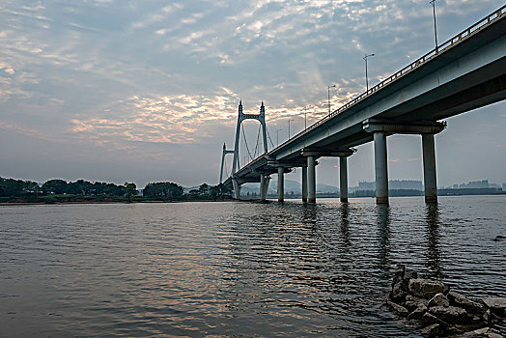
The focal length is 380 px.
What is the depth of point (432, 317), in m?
7.549
